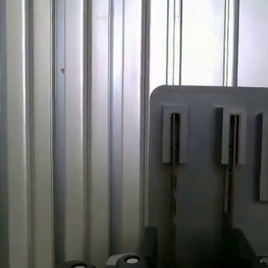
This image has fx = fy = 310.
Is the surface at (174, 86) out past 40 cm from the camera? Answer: no
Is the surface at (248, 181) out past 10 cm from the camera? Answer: yes
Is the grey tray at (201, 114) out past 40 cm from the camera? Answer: no
